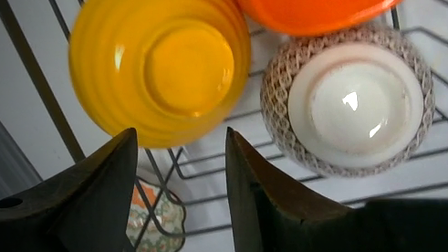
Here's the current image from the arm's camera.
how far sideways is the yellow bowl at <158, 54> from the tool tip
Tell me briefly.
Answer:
14 mm to the left, approximately.
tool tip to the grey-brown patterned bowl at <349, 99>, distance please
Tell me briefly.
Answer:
I'd put it at 109 mm.
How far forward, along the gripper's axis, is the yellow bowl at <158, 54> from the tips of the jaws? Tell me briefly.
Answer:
Estimated 61 mm.
